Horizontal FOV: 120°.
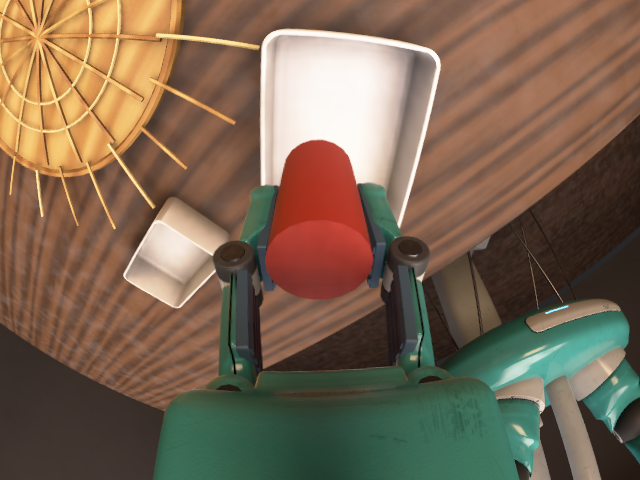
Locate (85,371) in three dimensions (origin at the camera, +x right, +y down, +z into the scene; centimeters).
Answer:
(-72.9, 40.9, 69.5)

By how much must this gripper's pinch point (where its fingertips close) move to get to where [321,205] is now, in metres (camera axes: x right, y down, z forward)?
(0.001, -0.003, -0.039)

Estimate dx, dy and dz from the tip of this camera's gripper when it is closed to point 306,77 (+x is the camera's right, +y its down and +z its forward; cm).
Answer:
(-1.2, -13.6, 10.8)

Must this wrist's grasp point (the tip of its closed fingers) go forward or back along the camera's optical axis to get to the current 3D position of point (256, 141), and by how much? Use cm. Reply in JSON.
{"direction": "forward", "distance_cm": 15.1}

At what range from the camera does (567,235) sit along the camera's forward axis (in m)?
1.37

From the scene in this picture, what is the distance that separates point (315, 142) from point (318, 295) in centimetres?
7.4

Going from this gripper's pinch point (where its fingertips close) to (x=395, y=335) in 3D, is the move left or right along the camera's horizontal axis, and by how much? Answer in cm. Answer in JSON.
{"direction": "right", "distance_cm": 2.3}

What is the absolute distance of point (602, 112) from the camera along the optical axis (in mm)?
246

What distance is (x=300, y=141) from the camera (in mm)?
285

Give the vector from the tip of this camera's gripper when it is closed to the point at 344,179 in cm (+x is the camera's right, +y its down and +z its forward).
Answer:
(1.0, -1.6, -1.8)

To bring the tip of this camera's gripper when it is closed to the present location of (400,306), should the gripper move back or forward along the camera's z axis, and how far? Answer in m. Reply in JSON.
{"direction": "back", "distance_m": 0.049}

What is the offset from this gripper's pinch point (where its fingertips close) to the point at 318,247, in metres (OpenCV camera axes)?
(0.000, 0.010, -0.039)

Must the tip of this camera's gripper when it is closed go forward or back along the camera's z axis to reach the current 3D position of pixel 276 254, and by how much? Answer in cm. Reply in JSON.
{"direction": "back", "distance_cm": 3.8}

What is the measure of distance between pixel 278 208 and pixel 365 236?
33mm

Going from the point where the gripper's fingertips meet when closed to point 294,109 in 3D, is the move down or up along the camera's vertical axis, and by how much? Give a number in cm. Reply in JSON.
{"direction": "up", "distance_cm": 11.2}

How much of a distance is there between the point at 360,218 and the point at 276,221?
2.9cm

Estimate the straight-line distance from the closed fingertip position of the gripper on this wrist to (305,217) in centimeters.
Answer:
4.4

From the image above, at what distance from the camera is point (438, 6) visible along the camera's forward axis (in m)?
0.20

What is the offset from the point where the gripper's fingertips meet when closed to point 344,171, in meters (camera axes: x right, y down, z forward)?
(0.011, -0.021, -0.011)

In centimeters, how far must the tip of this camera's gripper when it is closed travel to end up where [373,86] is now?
18.1
